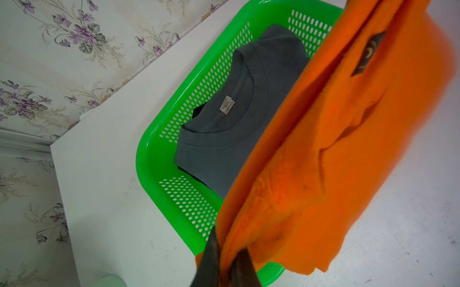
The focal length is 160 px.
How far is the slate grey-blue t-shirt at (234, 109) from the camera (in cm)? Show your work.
True span ~ 28.8 cm
Edge pixels: (194, 176), (285, 28)
Span in pixels = sqrt((285 - 194)**2 + (176 - 28)**2) = 174 px
Distance = focal length * true span / span in pixels = 160 * 28.8 / 174 = 26.5 cm
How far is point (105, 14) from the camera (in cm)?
33.5
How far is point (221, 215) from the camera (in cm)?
7.6
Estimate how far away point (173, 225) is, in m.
0.219
